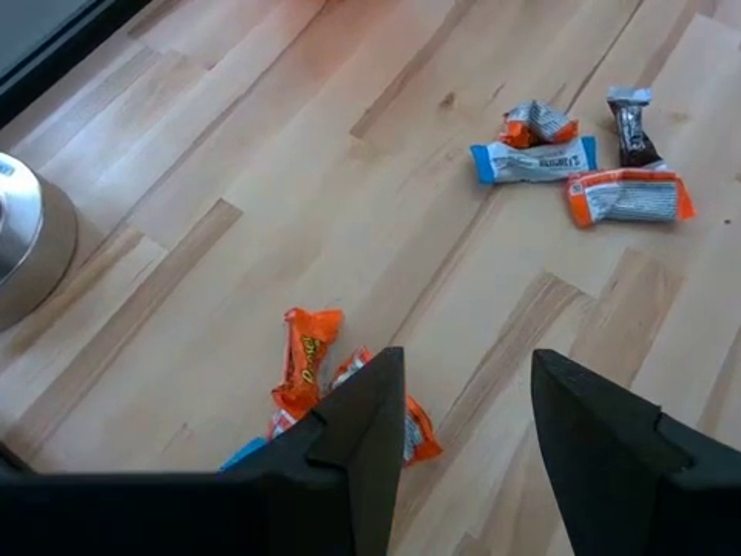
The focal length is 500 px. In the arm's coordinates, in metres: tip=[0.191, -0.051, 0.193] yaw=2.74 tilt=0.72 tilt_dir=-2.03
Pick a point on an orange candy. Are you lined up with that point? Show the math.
Orange candy: at (309, 359)
Where the gripper would land, going straight down: (428, 435)
Offset right in the picture ≈ -0.070 m
Offset up in the picture ≈ 0.042 m
Picture right, in the arm's axes = (cos(yaw), sin(yaw)) = (cos(2.74), sin(2.74)) = (-0.920, 0.391)
Picture up, in the arm's axes = (-sin(yaw), cos(yaw)) = (-0.391, -0.920)
Move = offset right * picture right + offset up * picture up = -0.070 * (-0.920, 0.391) + 0.042 * (-0.391, -0.920) = (0.048, -0.066) m
Goal = tip + move = (0.191, -0.051) + (0.048, -0.066) = (0.239, -0.117) m
Distance to move = sqrt(0.048^2 + (-0.066)^2) = 0.082 m
Lined up (within 0.02 m)? 0.082 >= 0.02, so no
